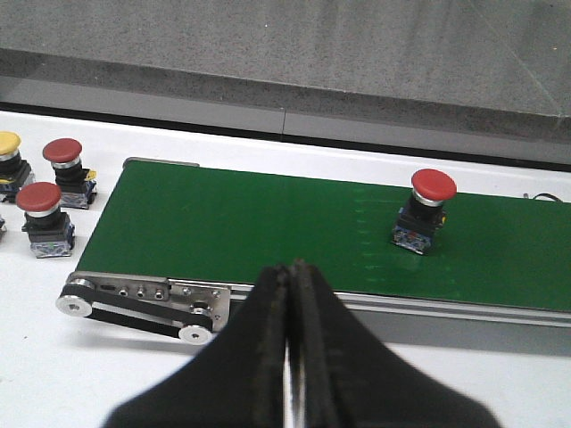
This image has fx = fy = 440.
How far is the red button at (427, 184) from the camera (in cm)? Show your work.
Actual span ≈ 3.8 cm
Endpoints: (412, 184), (455, 184)
Span in pixels = 455 − 412 = 43 px
Depth = focal length × actual span ÷ span in pixels = 440 × 3.8 ÷ 43 = 38.9 cm
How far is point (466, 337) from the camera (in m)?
0.432
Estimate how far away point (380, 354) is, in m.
0.074
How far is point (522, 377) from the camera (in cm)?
40.6
